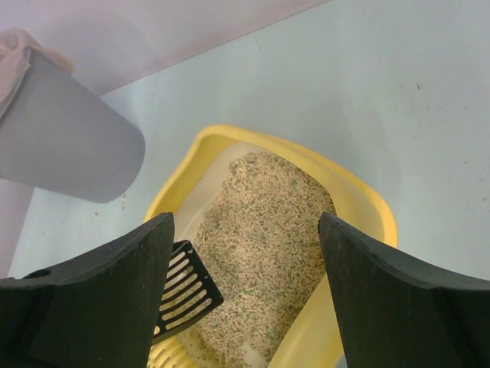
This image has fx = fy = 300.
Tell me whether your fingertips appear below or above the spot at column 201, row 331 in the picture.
above
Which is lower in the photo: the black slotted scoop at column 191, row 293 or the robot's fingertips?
the black slotted scoop at column 191, row 293
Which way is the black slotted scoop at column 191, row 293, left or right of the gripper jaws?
left
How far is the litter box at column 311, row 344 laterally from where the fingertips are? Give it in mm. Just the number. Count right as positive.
56
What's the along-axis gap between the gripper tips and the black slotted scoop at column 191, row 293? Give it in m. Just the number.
0.035
